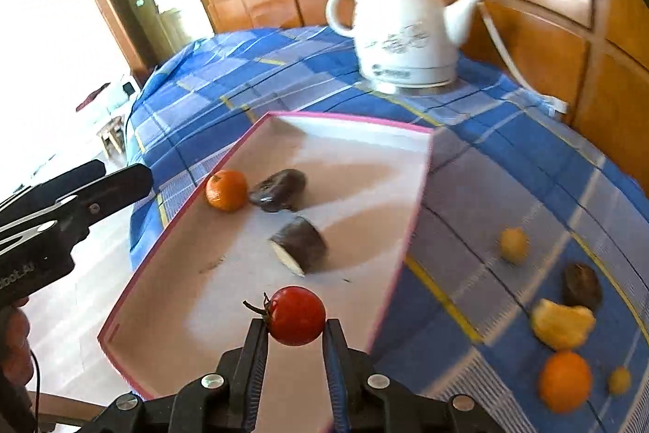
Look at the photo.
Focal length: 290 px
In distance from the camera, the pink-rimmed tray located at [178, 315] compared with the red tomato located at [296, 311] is farther.
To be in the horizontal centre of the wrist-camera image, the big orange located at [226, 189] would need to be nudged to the right.
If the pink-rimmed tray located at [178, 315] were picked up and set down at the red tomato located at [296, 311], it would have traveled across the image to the right.
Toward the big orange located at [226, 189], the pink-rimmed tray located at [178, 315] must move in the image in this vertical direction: up.
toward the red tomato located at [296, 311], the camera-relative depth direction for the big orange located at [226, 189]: closer
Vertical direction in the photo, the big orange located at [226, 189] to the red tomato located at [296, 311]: down.
